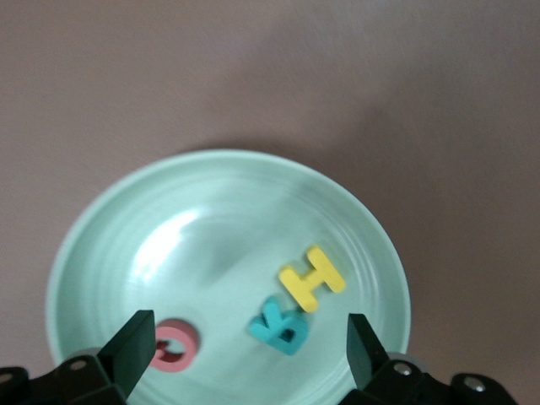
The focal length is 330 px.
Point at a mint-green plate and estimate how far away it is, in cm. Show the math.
Location: (188, 240)
Edges: (51, 277), (404, 277)
Size in pixels = 404 − 51 = 353 px
True size ≈ 18.8 cm
Depth = focal length × true size / size in pixels = 330 × 18.8 / 353 = 17.6 cm
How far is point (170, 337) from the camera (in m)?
0.20
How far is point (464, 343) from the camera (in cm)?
21.7
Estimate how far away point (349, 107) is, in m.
0.18
